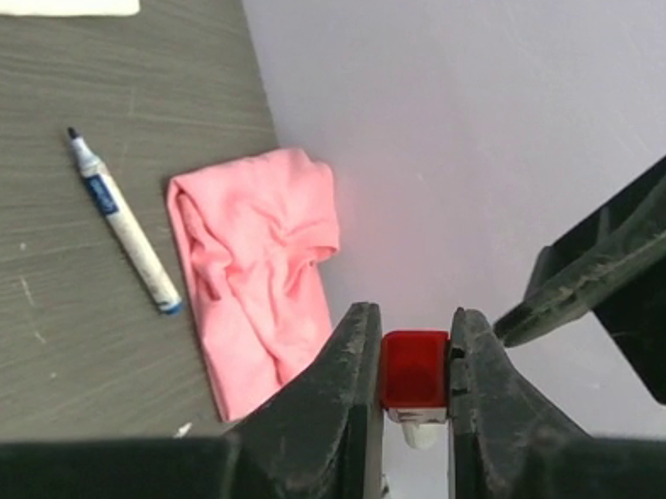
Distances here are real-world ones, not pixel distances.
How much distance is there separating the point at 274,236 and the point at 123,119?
0.173m

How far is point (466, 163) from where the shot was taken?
74.3 centimetres

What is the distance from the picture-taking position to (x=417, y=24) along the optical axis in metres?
0.747

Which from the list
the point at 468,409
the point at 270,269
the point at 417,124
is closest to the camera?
the point at 468,409

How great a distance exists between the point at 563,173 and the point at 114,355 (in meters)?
0.456

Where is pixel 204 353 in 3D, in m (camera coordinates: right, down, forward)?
(-0.091, 0.076, 0.551)

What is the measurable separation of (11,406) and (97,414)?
61 millimetres

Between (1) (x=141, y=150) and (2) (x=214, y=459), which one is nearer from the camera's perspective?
(2) (x=214, y=459)

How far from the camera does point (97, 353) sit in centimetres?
45.6

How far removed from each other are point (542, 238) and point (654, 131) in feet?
0.493

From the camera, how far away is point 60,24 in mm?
497

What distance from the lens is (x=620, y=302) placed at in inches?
8.30

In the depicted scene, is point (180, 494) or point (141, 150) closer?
point (180, 494)

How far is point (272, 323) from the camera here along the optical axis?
2.075ft

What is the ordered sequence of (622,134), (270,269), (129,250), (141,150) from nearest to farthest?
(129,250), (141,150), (270,269), (622,134)

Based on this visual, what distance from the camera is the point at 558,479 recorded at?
0.038m

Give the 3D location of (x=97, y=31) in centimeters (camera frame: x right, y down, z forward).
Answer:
(-16.2, -15.3, 53.3)

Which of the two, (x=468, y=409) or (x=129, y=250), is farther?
(x=129, y=250)

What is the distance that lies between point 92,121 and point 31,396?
18.9 cm

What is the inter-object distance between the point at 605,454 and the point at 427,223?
2.414 ft

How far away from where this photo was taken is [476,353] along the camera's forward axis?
0.114 m

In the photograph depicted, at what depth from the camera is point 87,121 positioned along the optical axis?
0.499 m

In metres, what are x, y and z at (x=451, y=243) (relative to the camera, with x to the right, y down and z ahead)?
(0.124, -0.006, 0.756)
